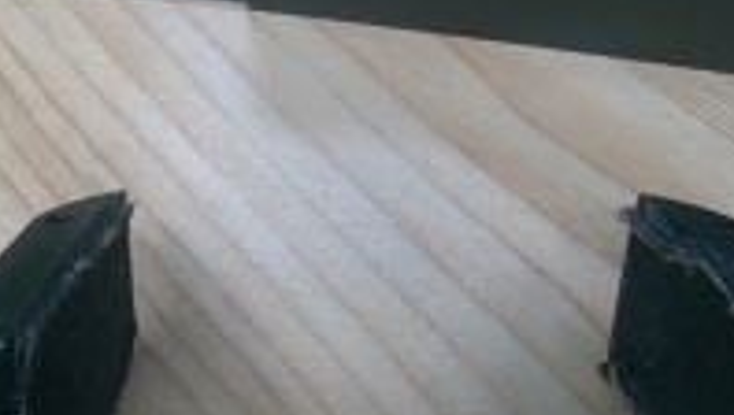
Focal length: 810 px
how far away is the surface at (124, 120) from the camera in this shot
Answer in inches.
Approx. 4.8 inches.

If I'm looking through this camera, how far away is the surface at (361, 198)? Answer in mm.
Approx. 119 millimetres.

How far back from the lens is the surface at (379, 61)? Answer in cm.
Approx. 13.2 centimetres.

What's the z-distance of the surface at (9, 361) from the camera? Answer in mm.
Approx. 57 millimetres.

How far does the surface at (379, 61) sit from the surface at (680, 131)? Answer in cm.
Approx. 4.8 centimetres.

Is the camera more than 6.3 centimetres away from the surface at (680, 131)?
Yes.

